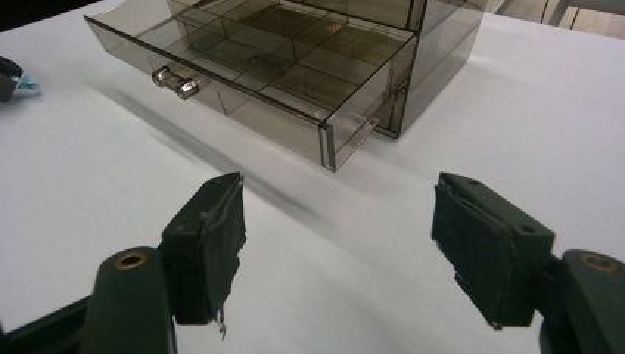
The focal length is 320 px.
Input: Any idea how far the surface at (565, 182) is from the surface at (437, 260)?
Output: Close to 100 millimeters.
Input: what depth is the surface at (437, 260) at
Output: Somewhere near 160 millimeters.
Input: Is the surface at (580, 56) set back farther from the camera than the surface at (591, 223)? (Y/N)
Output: Y
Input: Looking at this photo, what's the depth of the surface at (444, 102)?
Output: Around 244 millimeters.
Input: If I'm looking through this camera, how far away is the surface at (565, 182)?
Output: It's 189 millimeters away.
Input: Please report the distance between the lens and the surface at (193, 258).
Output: Looks like 66 millimeters.
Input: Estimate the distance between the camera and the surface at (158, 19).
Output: Roughly 277 millimeters from the viewpoint.
